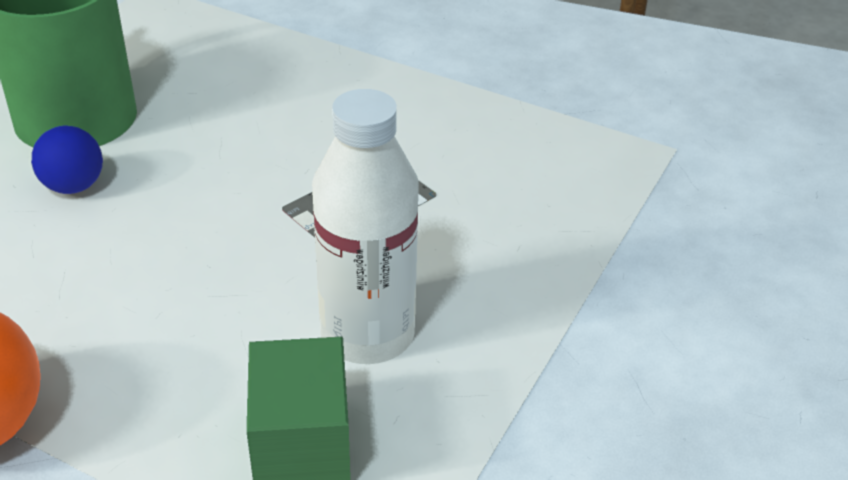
### Not the pixel distance, the real one: how far is the block seen at (298, 410) from the bottle seen at (366, 231)? Reply in plain English.
That's roughly 91 mm.

### distance the ball seen at (66, 159) and point (602, 171)
Reply in plain English.
Around 342 mm.

### Tell me how far into the scene the ball seen at (66, 159) sits, measured from the camera. Reply in plain English.
Estimated at 653 mm.

### What's the length of the vector from point (244, 378) to point (441, 386)? Reply in plain English.
It comes to 105 mm.

### Identify the one closer to the camera: point (503, 390) or the block seen at (298, 410). Reply in plain English.
It looks like the block seen at (298, 410) is nearer.

### Say the depth of point (602, 171). Reply in plain English.
Its depth is about 714 mm.

### Between the bottle seen at (366, 231) and point (143, 57), which is further from where the shot was taken? Reply in plain English.
Probably point (143, 57).

